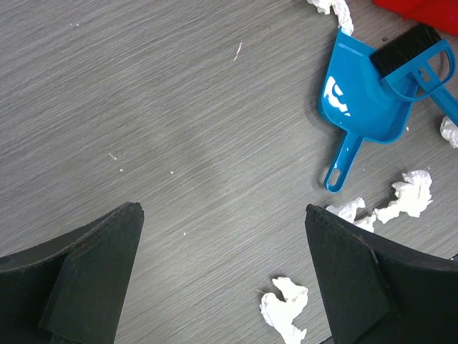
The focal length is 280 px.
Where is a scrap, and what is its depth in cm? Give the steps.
Pixel: (286, 309)
Edges: (260, 309), (302, 311)
Size in the image = √((302 - 260)² + (311 - 309)²) = 42 px
Real size ≈ 5.1 cm
Distance from the camera = focal length × real size / size in the image = 280 × 5.1 / 42 = 34.0 cm
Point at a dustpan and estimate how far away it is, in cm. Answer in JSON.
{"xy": [361, 94], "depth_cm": 34.7}
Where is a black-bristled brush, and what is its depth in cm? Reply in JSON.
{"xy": [408, 54], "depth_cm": 34.5}
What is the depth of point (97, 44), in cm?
30.1
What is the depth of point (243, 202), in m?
0.336
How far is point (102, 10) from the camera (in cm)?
29.9
